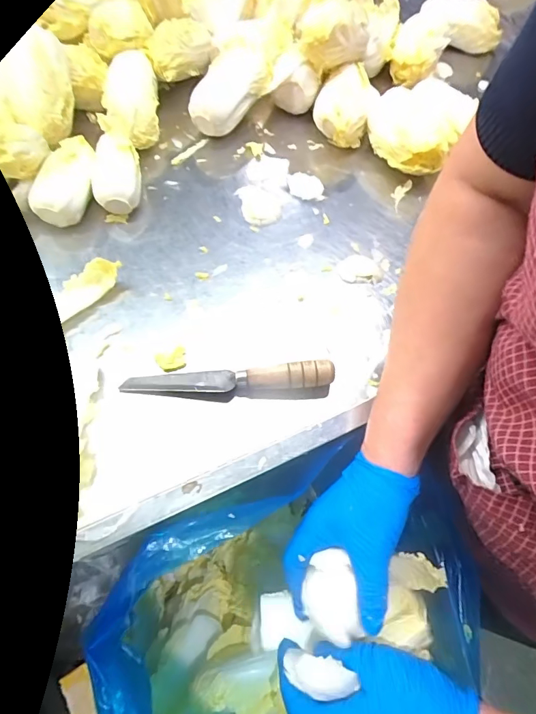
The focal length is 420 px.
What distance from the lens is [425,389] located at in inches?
12.30

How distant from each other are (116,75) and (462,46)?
58.8 centimetres

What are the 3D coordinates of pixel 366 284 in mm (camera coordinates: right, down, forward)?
(115, -85, 484)

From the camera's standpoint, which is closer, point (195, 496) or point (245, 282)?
point (195, 496)

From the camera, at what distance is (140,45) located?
1.795ft

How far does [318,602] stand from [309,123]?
1.960 ft

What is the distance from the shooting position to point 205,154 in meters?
0.565

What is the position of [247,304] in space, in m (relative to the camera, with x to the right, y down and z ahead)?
(-0.022, -0.057, 0.457)

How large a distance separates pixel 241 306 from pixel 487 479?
284mm

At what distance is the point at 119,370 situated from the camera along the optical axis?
0.403 m

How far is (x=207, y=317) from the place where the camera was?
0.445 m

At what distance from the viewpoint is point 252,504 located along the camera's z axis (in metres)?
0.348

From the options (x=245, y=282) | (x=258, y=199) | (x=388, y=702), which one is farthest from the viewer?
(x=258, y=199)

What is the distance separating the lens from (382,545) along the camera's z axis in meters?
0.320

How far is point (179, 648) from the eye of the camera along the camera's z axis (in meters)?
0.526

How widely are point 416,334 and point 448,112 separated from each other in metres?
0.430

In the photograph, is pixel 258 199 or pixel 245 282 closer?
pixel 245 282

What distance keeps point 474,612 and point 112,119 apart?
0.661 metres

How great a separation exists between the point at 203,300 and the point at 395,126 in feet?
1.197

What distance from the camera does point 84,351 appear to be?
411mm

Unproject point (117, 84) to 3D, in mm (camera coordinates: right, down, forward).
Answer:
(-187, -338, 515)

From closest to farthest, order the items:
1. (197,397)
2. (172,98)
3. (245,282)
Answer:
(197,397) → (245,282) → (172,98)

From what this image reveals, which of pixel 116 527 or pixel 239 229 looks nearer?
pixel 116 527
